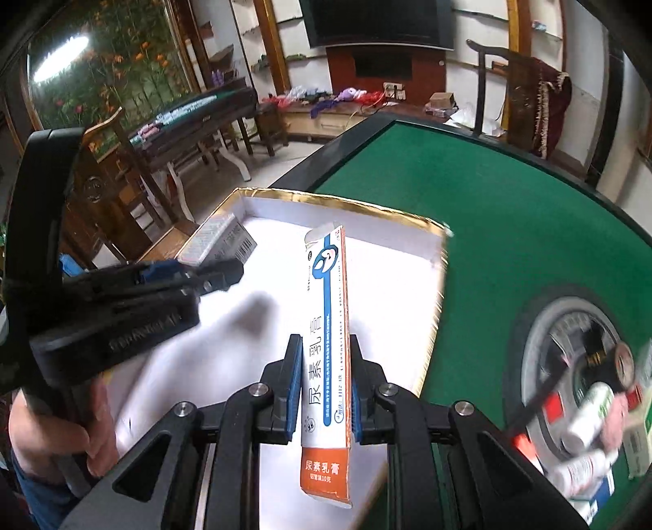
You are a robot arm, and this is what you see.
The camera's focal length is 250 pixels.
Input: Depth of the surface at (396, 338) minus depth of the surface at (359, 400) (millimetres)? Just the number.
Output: 115
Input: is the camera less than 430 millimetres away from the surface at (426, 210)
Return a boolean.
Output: true
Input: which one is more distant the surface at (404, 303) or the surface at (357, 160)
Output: surface at (357, 160)
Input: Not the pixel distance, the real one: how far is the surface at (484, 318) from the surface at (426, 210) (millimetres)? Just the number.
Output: 148
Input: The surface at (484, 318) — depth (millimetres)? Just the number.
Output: 188
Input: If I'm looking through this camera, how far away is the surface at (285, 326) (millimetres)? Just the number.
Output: 205
